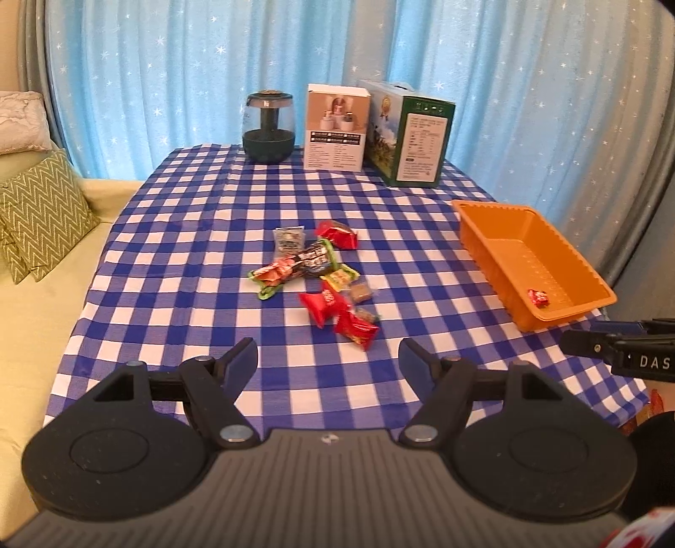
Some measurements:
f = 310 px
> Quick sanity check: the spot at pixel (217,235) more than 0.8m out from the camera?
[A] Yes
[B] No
B
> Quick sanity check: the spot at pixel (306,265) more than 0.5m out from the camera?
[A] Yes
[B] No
B
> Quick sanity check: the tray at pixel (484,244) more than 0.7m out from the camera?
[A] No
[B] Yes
A
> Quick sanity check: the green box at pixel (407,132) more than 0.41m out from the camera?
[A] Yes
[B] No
A
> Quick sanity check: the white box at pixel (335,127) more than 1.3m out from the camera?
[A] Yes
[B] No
B
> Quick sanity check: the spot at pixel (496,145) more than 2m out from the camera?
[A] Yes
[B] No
B
